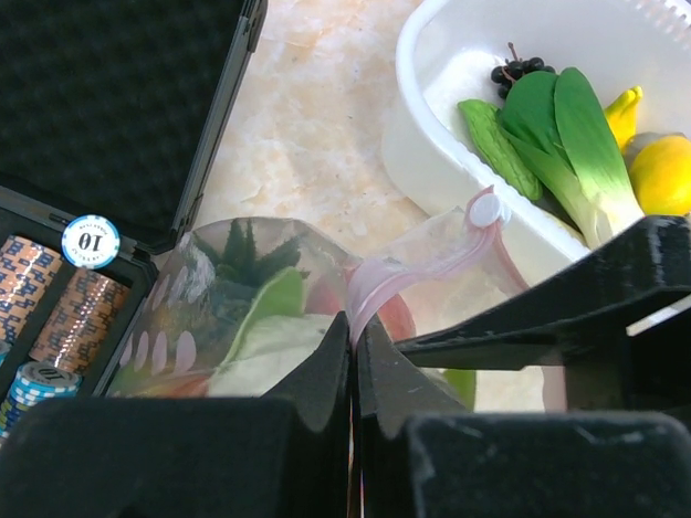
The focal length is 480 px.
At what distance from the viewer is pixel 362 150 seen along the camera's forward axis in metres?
0.484

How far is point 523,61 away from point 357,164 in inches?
8.92

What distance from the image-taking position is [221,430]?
32 millimetres

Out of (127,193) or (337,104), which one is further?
(337,104)

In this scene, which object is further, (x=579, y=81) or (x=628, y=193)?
(x=579, y=81)

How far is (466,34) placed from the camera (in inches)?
19.81

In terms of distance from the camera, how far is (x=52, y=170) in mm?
362

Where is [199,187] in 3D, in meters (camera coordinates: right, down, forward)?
(-0.110, -0.055, 0.365)

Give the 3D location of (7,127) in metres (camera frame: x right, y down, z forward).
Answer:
(-0.249, -0.097, 0.354)

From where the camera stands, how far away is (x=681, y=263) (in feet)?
0.384

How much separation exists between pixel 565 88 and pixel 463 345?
0.369 m

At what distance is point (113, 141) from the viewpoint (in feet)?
1.166

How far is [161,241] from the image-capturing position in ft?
1.188

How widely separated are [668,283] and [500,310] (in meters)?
0.055

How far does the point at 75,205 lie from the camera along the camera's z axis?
0.363 m

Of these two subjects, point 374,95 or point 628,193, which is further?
point 374,95

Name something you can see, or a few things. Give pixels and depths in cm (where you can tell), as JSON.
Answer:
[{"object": "green leafy stalk", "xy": [567, 138], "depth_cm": 41.9}, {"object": "small dark fruit", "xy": [516, 71]}, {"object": "yellow mango", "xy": [668, 173], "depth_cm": 40.8}, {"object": "zip-top bag", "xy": [175, 297]}, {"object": "zipper", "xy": [401, 271]}, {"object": "pineapple crown", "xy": [240, 253]}]

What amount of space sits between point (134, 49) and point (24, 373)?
23.2 centimetres
